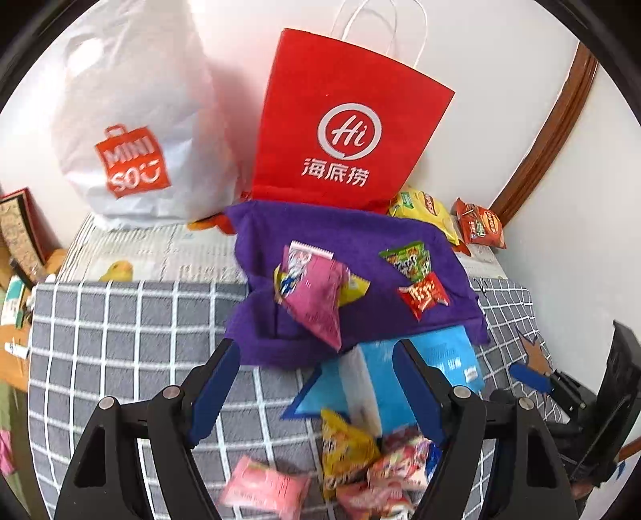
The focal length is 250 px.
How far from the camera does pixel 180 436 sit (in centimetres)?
5.0

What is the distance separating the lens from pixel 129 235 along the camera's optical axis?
272 mm

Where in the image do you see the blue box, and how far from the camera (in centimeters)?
[384, 384], 19.2 centimeters

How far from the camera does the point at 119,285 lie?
210 mm

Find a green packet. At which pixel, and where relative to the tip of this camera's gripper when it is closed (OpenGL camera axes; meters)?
(408, 260), offset (0.131, 0.058, -0.203)

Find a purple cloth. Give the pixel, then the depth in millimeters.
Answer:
[353,239], 372 millimeters

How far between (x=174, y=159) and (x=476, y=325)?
444mm

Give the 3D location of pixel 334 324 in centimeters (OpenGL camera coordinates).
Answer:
(1.6, -4.2, -21.9)

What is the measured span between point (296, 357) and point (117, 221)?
30.1 cm

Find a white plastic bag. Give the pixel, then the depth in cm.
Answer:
(132, 119), 15.3 cm

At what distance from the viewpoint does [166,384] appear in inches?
7.28

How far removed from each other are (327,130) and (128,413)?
0.324 m

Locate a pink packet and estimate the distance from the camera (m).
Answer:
(316, 296), 0.222 m

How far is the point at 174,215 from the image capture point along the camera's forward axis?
288mm

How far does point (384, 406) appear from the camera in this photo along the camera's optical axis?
0.596 feet

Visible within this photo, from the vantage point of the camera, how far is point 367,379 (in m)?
0.197

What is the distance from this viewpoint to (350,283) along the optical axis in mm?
259

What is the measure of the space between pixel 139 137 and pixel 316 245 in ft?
0.880

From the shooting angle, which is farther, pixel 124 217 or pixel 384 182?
pixel 384 182

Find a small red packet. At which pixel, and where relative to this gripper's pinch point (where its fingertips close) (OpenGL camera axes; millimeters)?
(424, 296), offset (147, 9, -182)

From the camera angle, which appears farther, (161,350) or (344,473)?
(161,350)

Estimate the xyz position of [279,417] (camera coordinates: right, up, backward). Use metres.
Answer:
(-0.035, -0.132, -0.203)

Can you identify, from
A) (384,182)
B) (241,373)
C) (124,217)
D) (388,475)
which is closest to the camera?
(388,475)
